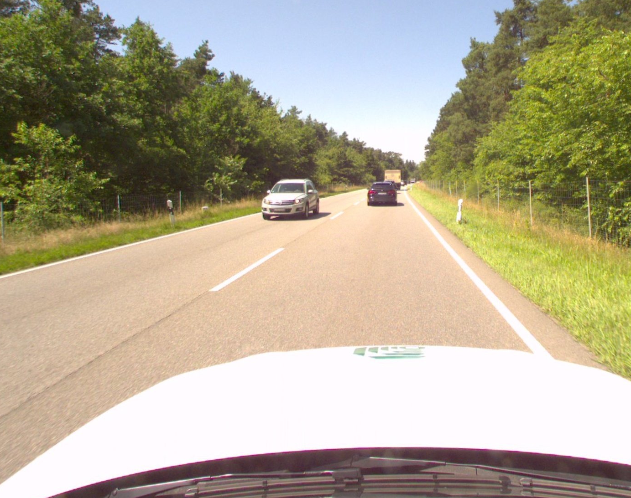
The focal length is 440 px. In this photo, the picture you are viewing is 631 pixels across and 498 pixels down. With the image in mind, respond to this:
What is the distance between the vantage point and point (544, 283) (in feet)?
18.2

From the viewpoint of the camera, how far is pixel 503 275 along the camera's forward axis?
675cm

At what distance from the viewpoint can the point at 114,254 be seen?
1056 cm

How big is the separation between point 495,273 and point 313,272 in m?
2.99

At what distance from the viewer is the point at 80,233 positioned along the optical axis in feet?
46.4

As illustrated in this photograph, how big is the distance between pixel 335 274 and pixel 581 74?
31.6ft

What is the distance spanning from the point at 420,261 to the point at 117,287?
4.98 metres

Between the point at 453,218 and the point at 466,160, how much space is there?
4237 cm

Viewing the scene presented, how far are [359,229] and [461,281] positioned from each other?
7477 millimetres

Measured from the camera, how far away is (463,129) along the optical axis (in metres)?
51.9

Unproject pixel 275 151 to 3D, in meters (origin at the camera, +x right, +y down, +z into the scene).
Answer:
(-3.56, -9.03, 41.55)

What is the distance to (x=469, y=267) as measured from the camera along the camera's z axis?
24.5 ft

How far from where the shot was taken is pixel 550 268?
22.1ft

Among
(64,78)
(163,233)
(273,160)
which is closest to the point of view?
(163,233)

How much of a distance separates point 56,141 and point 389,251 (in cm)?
1375

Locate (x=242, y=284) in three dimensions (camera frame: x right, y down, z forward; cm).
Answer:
(-103, 48, 705)

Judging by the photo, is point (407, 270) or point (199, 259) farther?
point (199, 259)

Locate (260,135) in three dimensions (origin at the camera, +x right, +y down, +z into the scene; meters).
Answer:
(-4.83, -10.23, 40.34)

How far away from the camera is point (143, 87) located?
28275 mm

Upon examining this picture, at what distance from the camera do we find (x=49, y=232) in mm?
16609

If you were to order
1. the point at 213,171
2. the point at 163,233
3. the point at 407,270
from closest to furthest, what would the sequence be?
the point at 407,270 → the point at 163,233 → the point at 213,171

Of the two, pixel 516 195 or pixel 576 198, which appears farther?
pixel 516 195

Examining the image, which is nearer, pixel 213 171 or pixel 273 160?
pixel 213 171
